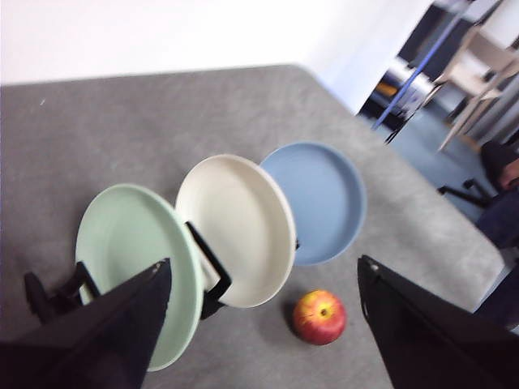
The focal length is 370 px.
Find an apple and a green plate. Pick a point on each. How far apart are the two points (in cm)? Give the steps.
Apple: at (319, 312), depth ~ 51.3 cm
Green plate: at (130, 228), depth ~ 42.8 cm
Offset in the image plane ~ 26.3 cm
Depth offset = 51.3 - 42.8 = 8.5 cm
Distance = sqrt(offset in the image plane**2 + depth offset**2) = sqrt(26.3**2 + 8.5**2) = 27.6 cm
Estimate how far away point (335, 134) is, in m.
0.93
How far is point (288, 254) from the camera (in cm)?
42.9
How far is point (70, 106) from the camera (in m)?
0.66
